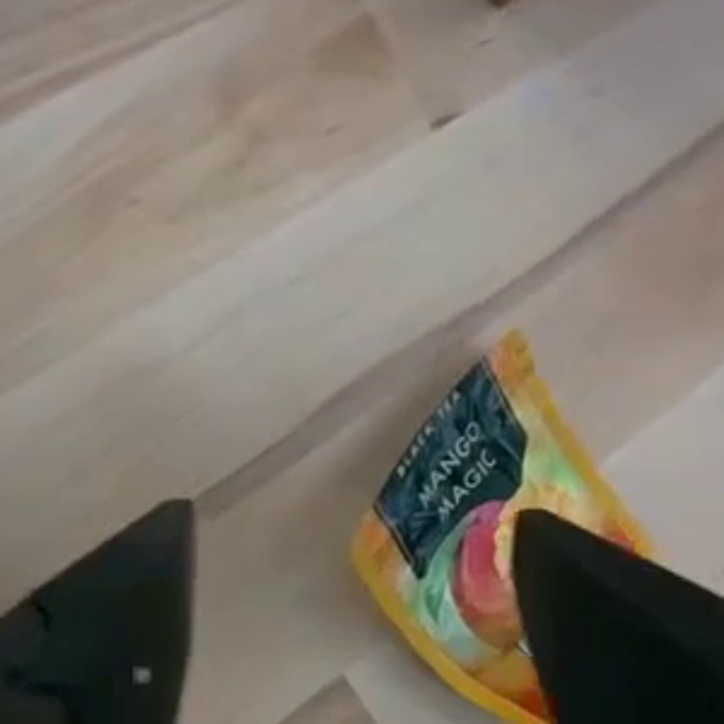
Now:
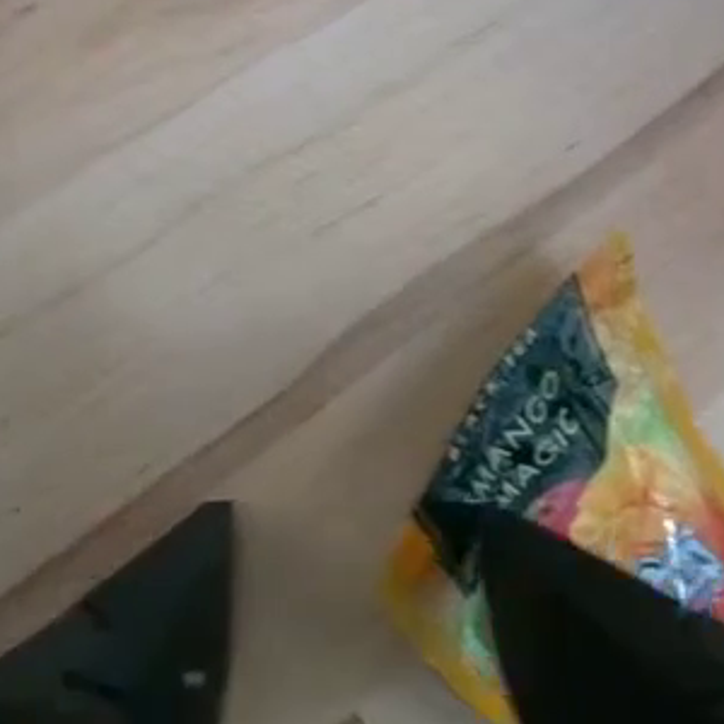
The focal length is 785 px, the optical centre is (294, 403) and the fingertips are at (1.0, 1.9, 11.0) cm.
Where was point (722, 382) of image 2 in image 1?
[614, 443]
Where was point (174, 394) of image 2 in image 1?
[214, 437]
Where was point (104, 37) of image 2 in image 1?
[178, 216]
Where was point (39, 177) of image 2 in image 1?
[134, 300]
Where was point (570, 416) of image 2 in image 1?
[489, 453]
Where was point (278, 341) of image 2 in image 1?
[281, 405]
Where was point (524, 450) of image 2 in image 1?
[456, 475]
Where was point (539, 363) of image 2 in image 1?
[464, 416]
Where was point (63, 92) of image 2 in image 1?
[150, 250]
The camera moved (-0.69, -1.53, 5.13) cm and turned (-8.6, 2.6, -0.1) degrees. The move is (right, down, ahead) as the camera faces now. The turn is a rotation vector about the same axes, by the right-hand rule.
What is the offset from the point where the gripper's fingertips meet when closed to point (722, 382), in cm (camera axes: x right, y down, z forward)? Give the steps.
In image 1: (614, 443)
Lens distortion: small
Without the rotation = (614, 443) rotated by (8.6, -2.6, 0.1) degrees = (574, 326)
Disparity in x = 574 - 722 = -148 px
Pixels from centre = 574 - 294 = 280 px
Depth = (focal length * move right - pixels from centre * move ahead) / disparity = (785 * (-0.69) - 280 * 5.13) / (-148) = (-541.65 - 1436.4) / (-148) = -1978.05 / (-148) = 13.4 cm
Right of the camera = (x - centre x) * depth / focal length = (722 - 294) * 13.4 / 785 = 7.3 cm
Down from the camera = (y - centre y) * depth / focal length = (382 - 403) * 13.4 / 785 = -0.4 cm
Offset = (right, down, depth) - fingertips = (7.3, -0.4, 13.4) - (1.0, 1.9, 11.0) = (6.3, -2.3, 2.4) cm
Is that point where the fingertips would close? no
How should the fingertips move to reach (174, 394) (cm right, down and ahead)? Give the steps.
In image 1: (214, 437)
Lens distortion: small
Without the rotation = (214, 437) rotated by (8.6, -2.6, 0.1) degrees = (177, 318)
Disparity in y = 318 - 394 = -76 px
Pixels from centre = 318 - 403 = -85 px
Depth = (focal length * move down - pixels from centre * move ahead) / disparity = (785 * (-1.53) - (-85) * 5.13) / (-76) = (-1201.05 - (-436.05)) / (-76) = -765 / (-76) = 10.1 cm
Right of the camera = (x - centre x) * depth / focal length = (174 - 294) * 10.1 / 785 = -1.5 cm
Down from the camera = (y - centre y) * depth / focal length = (394 - 403) * 10.1 / 785 = -0.1 cm
Offset = (right, down, depth) - fingertips = (-1.5, -0.1, 10.1) - (1.0, 1.9, 11.0) = (-2.5, -2.0, -0.9) cm
Is that point where the fingertips would close? no
